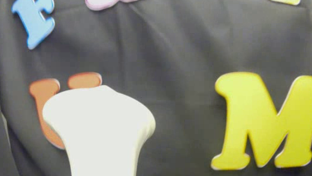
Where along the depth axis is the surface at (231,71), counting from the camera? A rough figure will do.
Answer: The depth is 53 centimeters.
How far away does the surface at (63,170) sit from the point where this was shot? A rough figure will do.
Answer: Around 61 centimeters.
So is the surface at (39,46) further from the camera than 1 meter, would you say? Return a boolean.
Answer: false
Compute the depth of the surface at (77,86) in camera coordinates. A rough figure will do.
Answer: I'd estimate 58 centimeters.
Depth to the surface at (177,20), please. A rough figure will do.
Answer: That's 54 centimeters.
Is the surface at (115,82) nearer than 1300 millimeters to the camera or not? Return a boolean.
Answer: true
